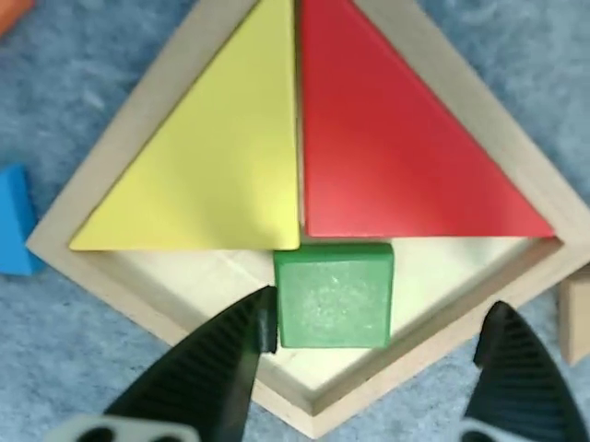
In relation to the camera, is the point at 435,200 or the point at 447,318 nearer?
the point at 435,200

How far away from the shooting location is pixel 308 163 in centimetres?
10.7

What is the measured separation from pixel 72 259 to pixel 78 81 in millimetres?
52

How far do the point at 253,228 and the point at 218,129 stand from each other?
2.9 centimetres

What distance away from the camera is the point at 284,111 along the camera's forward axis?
0.102 metres

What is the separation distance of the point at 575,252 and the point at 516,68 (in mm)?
54

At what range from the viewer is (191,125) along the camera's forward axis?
105 mm

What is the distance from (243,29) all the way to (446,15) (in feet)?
0.156

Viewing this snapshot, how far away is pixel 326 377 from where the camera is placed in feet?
0.492

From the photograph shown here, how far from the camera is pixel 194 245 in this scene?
0.392 feet

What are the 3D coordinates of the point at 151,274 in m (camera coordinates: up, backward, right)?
(-0.017, -0.135, -0.050)

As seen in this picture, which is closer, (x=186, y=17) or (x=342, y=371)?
(x=186, y=17)

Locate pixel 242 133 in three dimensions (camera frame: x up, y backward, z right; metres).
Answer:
(0.022, -0.105, -0.016)

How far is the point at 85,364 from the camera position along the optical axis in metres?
0.157

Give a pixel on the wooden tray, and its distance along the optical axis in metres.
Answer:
[312,411], 0.152 metres

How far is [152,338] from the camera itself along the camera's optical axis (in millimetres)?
150

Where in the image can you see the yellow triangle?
[222,165]

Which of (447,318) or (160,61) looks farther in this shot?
(447,318)

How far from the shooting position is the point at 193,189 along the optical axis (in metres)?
0.112
